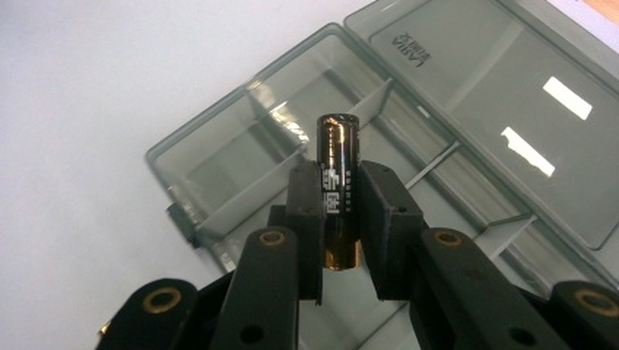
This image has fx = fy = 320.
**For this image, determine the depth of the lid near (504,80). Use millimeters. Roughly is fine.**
about 209mm

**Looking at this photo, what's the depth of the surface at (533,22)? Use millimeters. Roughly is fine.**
about 221mm

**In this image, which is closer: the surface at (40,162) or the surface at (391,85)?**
the surface at (391,85)

